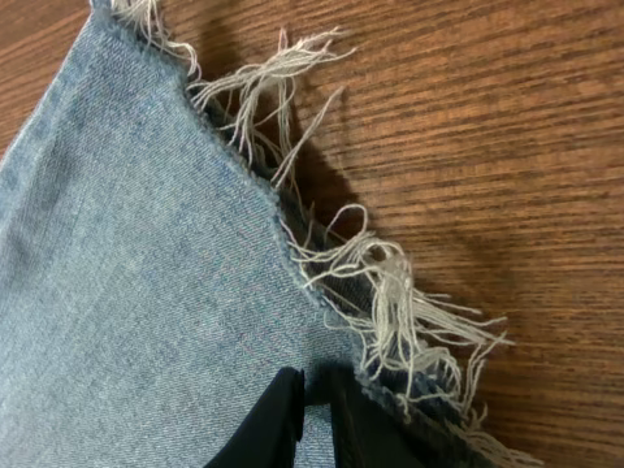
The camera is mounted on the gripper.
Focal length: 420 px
fingertips → the denim at (x=129, y=260) (inches):
3
